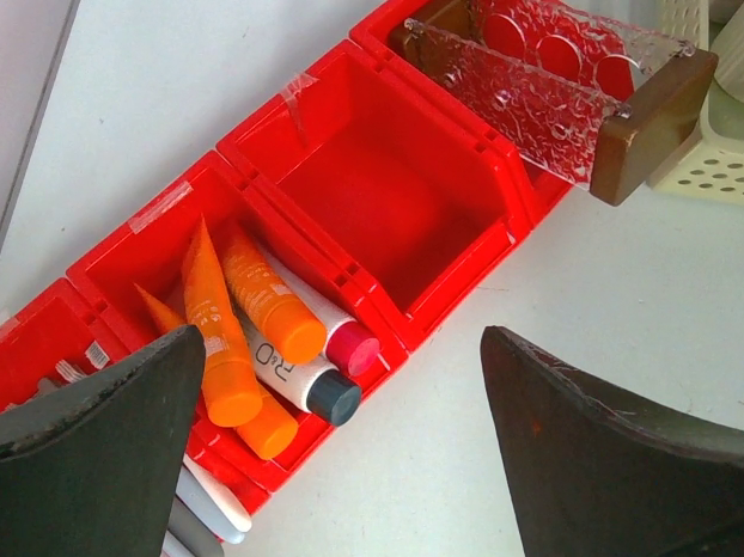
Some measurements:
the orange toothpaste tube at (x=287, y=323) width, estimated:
2.8 centimetres
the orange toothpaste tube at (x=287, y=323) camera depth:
28.2 centimetres
